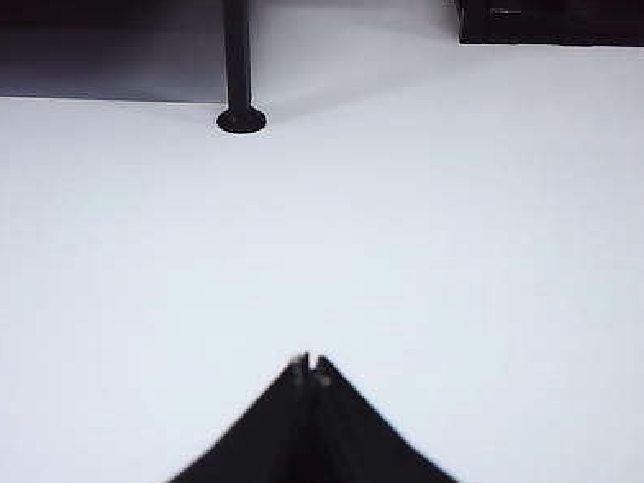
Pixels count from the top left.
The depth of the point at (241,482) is 9cm.
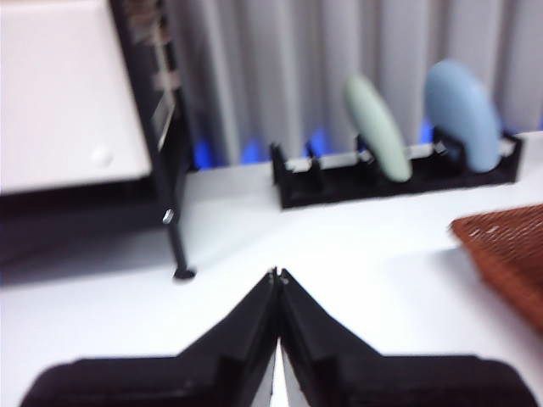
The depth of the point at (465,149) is 61cm.
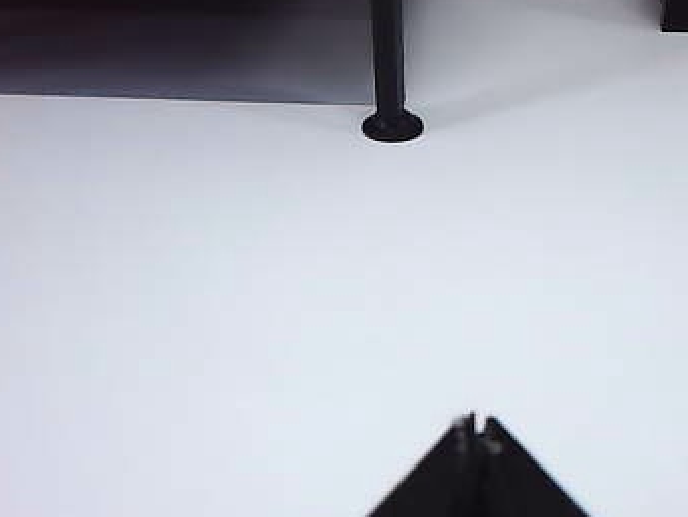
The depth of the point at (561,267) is 33cm.
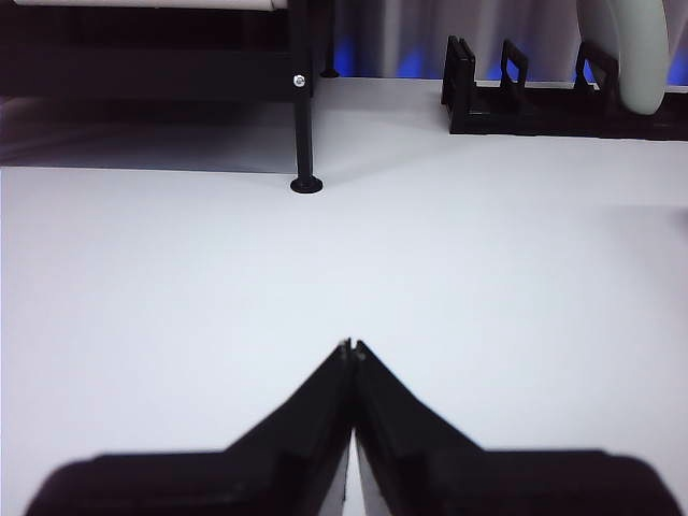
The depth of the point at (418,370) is 26cm.
